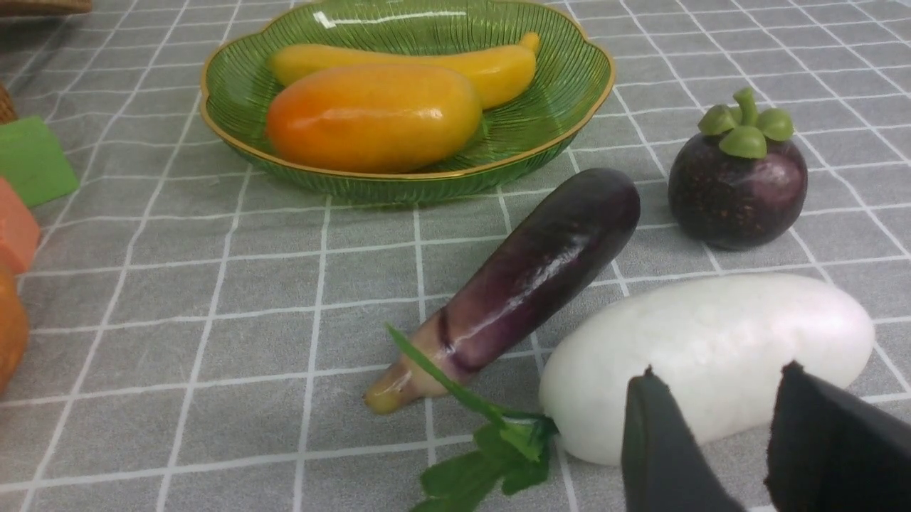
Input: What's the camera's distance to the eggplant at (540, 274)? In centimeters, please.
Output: 27 centimeters.
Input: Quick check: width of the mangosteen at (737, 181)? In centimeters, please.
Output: 6 centimeters.
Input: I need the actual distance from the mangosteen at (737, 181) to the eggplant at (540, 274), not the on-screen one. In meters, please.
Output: 0.10 meters.
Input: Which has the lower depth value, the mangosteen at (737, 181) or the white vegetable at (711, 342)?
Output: The white vegetable.
